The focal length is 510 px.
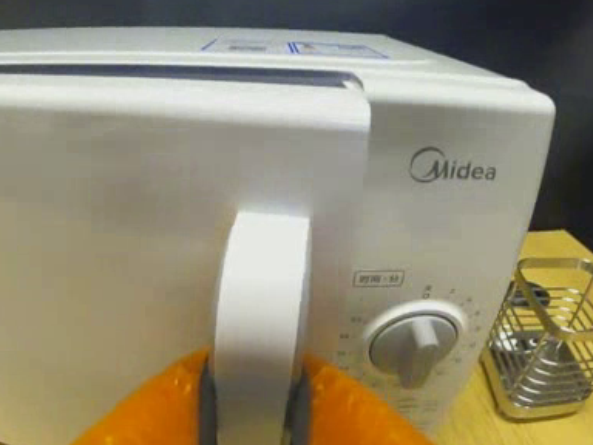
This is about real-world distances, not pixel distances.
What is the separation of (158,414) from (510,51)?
533 millimetres

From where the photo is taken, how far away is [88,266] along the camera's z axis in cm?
14.9

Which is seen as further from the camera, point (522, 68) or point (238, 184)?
point (522, 68)

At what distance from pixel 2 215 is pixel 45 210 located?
18mm

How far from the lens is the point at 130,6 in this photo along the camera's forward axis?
1.558ft

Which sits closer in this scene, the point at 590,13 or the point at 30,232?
the point at 30,232

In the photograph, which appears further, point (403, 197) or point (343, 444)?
point (403, 197)

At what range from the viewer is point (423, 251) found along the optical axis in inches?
7.04

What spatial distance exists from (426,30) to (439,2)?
3.8 centimetres

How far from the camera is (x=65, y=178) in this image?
0.14 meters

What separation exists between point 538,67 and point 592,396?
0.39 m

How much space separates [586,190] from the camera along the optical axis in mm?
548

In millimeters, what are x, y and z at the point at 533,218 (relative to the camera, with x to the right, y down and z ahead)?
(286, 2, 565)

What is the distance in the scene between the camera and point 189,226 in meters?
0.14

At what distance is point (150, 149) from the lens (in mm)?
131

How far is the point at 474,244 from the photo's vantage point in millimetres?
179

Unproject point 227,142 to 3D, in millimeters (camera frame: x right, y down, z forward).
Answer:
(-18, -24, 130)
